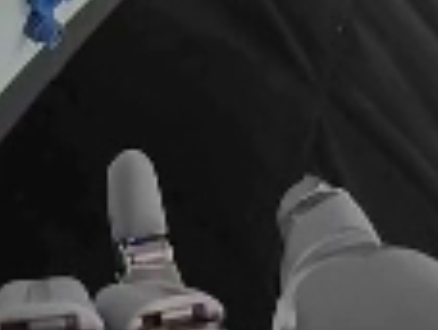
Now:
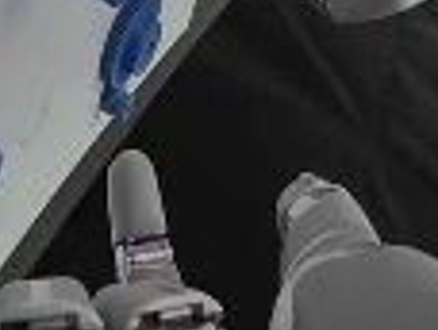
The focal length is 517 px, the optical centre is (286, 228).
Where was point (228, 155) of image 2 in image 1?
[172, 101]
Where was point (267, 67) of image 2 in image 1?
[218, 14]
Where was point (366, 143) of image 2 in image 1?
[316, 100]
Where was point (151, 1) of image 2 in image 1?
out of view
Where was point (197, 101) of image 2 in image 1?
[144, 44]
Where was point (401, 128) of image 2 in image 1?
[353, 88]
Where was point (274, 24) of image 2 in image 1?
out of view
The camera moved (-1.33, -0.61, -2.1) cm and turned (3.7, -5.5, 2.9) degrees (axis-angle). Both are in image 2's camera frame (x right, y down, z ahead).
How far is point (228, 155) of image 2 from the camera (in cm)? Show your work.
Match in image 1: (172, 101)
Lens distortion: too large to triangulate
Depth by eye: about 85.0 cm
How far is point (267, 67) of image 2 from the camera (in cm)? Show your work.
Match in image 1: (218, 14)
Lens distortion: too large to triangulate
Depth by eye: about 102.4 cm
